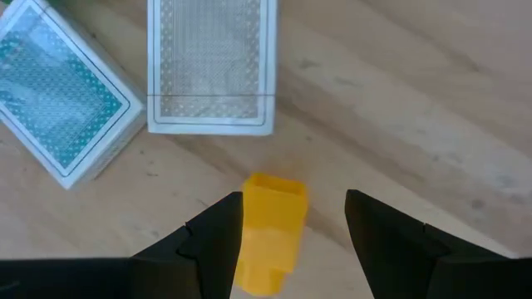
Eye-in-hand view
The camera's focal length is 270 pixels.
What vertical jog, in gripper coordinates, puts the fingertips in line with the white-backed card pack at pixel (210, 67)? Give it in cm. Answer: It's 4.9 centimetres up.
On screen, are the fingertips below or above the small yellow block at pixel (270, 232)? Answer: The fingertips appear above the small yellow block at pixel (270, 232) in the photo.
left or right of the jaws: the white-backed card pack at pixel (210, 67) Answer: Hmm, left.
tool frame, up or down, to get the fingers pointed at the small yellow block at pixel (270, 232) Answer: It's down in the gripper's frame.
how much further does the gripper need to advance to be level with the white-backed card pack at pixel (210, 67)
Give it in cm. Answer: I'd say 4.4 centimetres.
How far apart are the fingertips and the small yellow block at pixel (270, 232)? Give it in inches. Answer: Estimated at 1.0 inches.
